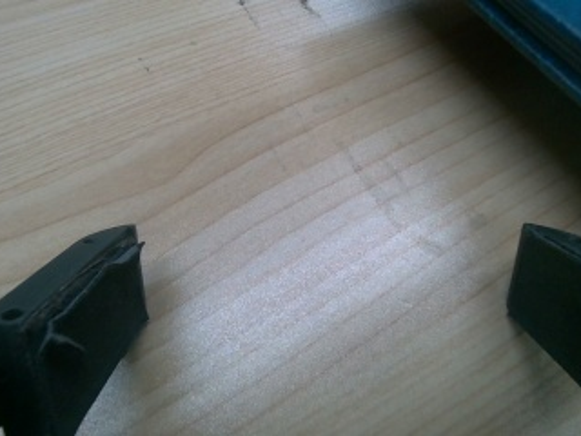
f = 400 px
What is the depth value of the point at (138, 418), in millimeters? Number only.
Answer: 89
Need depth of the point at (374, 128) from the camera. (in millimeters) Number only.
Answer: 123
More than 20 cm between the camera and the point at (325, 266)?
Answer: no
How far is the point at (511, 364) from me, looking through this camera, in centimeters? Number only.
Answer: 9.3
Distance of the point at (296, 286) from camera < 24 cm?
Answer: yes
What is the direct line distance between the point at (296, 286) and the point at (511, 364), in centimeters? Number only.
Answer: 5.4
